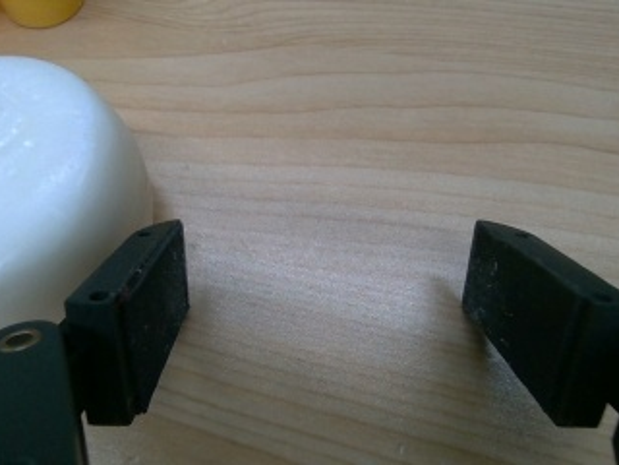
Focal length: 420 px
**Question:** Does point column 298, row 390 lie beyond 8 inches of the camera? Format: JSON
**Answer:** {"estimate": false}

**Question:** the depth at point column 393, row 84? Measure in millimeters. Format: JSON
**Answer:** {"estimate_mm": 144}

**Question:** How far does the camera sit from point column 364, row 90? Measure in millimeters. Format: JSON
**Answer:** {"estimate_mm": 142}

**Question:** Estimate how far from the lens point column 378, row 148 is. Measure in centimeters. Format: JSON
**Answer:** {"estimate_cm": 13.1}

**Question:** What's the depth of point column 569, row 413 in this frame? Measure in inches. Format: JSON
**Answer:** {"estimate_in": 2.7}

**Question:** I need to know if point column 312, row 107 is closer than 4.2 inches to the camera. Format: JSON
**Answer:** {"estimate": false}

